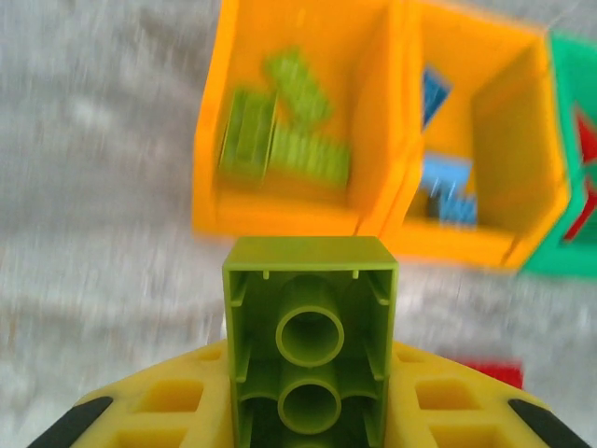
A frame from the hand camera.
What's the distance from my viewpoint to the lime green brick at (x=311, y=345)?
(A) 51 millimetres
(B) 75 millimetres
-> (B) 75 millimetres
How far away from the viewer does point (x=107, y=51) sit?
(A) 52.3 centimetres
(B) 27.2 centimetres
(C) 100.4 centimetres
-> (B) 27.2 centimetres
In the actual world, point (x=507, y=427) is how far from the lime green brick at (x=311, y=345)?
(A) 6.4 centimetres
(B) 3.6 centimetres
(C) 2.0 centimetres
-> (B) 3.6 centimetres
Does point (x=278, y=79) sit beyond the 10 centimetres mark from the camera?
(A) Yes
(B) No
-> (A) Yes
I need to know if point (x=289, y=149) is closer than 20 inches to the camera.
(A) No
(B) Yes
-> (B) Yes
